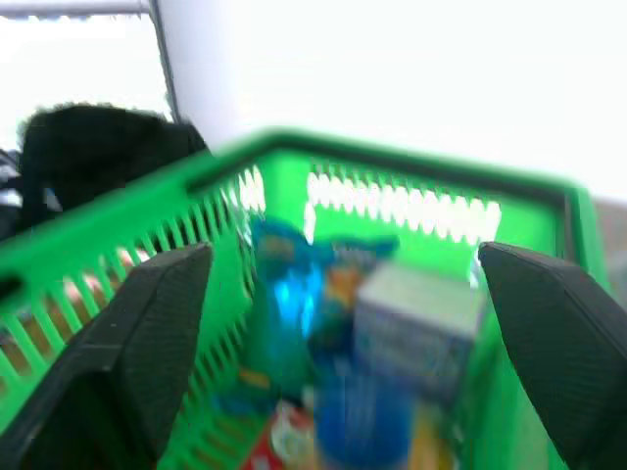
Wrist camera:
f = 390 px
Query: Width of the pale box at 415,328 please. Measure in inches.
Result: 2.9
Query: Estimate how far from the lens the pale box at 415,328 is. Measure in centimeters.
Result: 23.5
